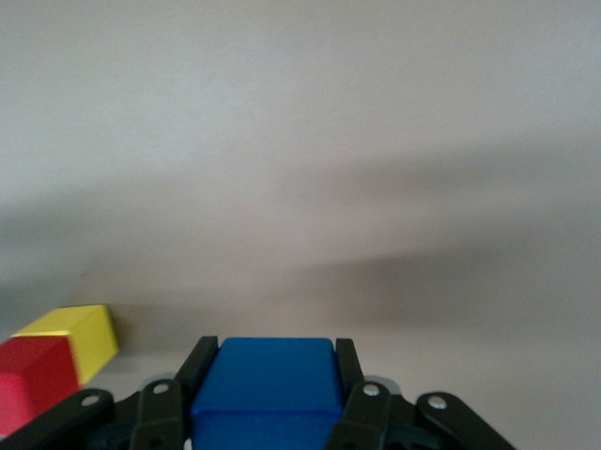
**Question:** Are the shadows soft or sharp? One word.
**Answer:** Soft

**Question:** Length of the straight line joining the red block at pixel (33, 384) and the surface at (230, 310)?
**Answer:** A straight line from the red block at pixel (33, 384) to the surface at (230, 310) would be 5.7 in long.

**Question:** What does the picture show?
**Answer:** A black gripper holds a blue block over a plain pale surface, with a red block and a yellow block at the lower left.

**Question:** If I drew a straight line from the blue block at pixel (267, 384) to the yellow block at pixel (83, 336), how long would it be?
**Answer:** The vector from the blue block at pixel (267, 384) to the yellow block at pixel (83, 336) has a length of 9.3 in.

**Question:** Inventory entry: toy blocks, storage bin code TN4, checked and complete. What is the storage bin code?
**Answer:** TN4

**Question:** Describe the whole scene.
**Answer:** A blue block sits between the black fingers of a gripper at the bottom of the view. A red block and a yellow block are next to each other at the lower left. The rest is a plain greyish surface with soft shadows across it.

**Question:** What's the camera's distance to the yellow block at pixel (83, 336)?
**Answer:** Measured from the camera, the yellow block at pixel (83, 336) is 11.5 in away.

